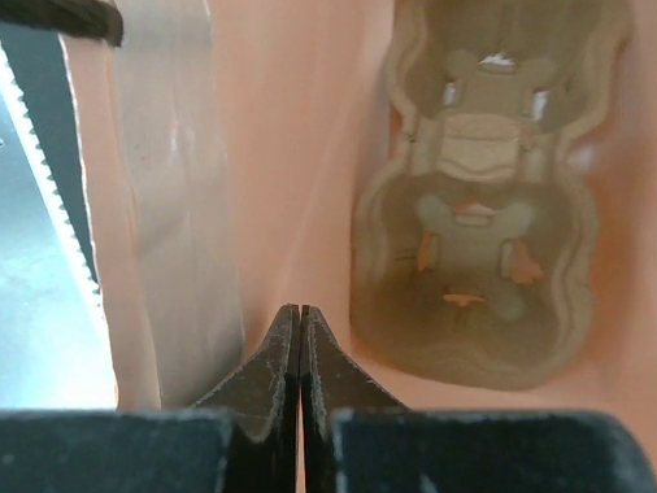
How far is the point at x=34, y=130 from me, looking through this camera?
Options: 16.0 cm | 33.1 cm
33.1 cm

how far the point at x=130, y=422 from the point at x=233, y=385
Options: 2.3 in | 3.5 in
2.3 in

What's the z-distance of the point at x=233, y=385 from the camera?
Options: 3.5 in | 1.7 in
3.5 in

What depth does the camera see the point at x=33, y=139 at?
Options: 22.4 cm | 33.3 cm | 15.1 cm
33.3 cm

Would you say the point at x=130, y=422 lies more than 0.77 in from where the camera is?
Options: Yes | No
Yes

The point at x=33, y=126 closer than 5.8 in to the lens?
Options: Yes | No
No

